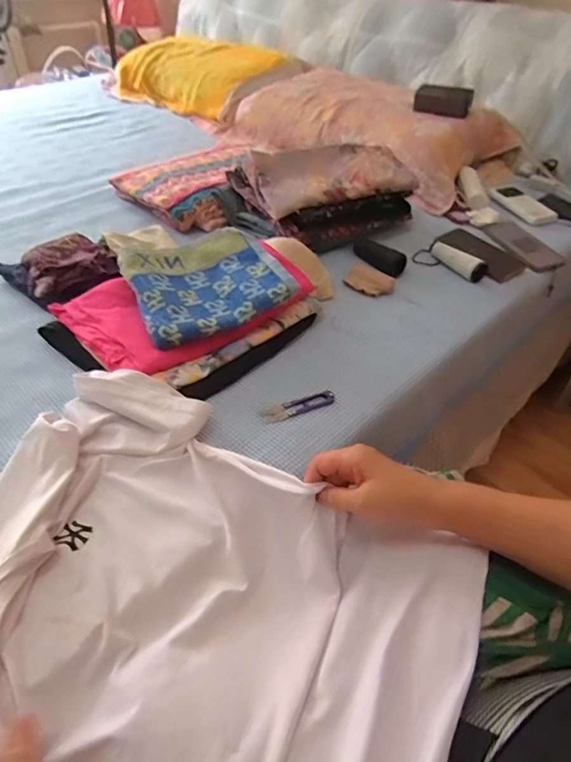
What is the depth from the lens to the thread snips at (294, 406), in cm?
60.9
